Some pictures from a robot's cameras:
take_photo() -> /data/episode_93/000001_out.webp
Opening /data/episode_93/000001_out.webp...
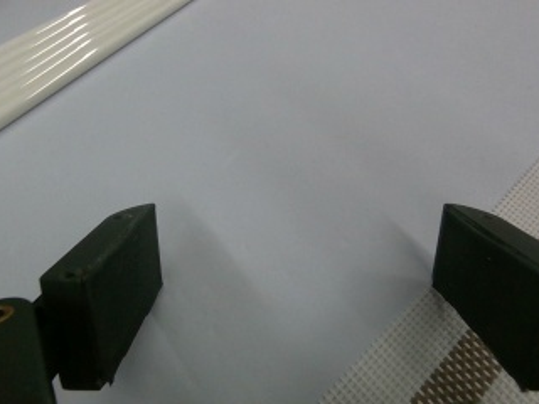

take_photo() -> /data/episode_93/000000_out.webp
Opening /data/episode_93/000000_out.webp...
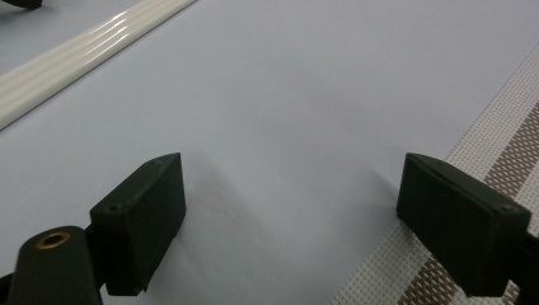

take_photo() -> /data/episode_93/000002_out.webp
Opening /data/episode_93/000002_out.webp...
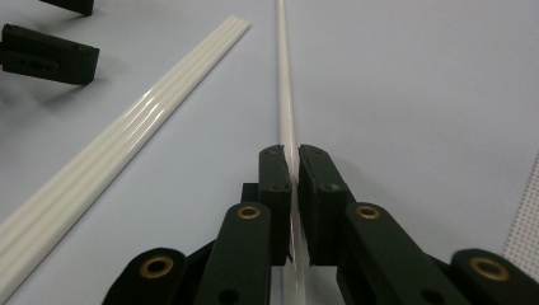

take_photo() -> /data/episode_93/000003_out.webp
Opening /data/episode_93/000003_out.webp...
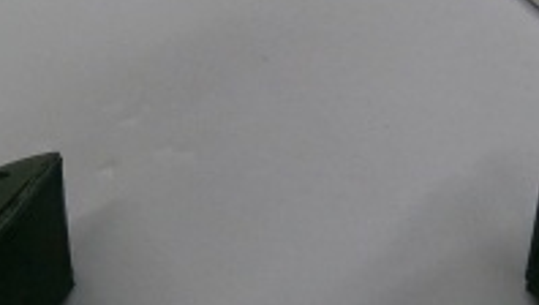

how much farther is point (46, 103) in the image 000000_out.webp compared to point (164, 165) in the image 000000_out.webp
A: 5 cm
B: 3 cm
A
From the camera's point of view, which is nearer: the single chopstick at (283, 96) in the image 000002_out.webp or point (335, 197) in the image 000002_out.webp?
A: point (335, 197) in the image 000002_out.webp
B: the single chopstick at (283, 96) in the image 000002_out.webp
A
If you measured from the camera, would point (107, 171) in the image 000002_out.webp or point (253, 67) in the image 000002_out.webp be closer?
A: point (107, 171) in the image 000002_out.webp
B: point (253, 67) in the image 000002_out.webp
A
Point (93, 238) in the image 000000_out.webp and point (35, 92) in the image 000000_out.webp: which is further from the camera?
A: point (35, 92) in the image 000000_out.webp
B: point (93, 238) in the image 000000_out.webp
A
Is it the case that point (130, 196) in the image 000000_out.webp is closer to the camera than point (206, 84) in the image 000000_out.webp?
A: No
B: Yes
B
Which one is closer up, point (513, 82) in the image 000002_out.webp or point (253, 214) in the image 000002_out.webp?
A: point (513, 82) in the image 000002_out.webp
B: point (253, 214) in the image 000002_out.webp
B
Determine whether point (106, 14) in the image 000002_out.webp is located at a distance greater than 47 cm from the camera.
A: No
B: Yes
A
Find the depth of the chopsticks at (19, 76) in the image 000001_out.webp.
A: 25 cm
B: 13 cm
B
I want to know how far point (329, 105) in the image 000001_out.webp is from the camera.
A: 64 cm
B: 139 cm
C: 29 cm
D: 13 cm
D
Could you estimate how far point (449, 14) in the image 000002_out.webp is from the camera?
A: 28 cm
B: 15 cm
B
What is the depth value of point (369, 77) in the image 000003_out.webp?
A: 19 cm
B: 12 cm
B
